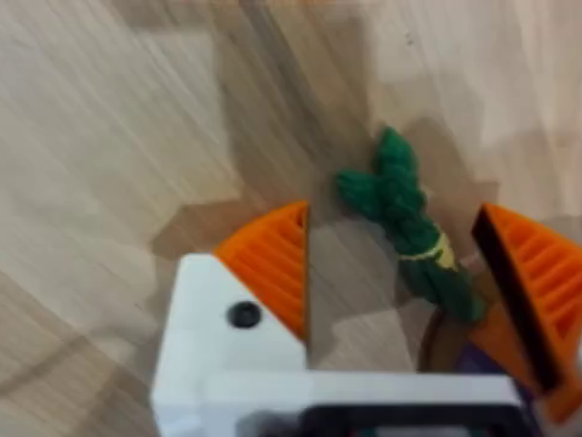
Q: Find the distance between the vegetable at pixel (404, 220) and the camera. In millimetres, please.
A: Approximately 175 millimetres.
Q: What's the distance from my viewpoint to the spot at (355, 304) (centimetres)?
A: I'd say 20.8 centimetres.
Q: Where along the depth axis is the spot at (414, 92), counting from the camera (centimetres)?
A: Its depth is about 17.9 centimetres.
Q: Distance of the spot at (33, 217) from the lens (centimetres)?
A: Roughly 14.8 centimetres from the viewpoint.
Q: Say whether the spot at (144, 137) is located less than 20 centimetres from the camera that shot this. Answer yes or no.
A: yes
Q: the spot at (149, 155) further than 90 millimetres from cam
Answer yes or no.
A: yes
